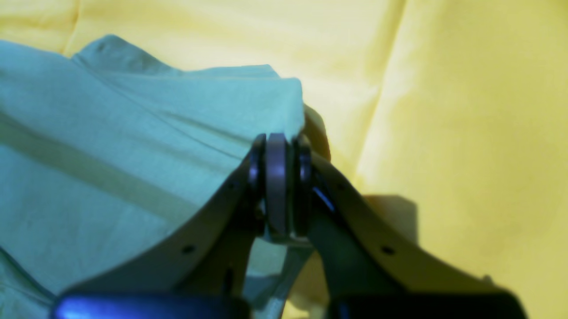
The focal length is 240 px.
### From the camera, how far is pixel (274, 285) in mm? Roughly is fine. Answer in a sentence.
Pixel (274, 285) sits about 154 mm away.

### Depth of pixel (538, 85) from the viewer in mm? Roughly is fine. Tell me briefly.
Maybe 178 mm.

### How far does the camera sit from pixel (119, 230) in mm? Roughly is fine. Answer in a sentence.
Pixel (119, 230) sits about 165 mm away.

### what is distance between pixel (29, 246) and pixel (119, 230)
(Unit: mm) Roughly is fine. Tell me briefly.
69 mm or so.

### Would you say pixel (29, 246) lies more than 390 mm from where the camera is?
nope

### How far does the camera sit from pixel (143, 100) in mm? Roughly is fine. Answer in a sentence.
It's roughly 176 mm from the lens.

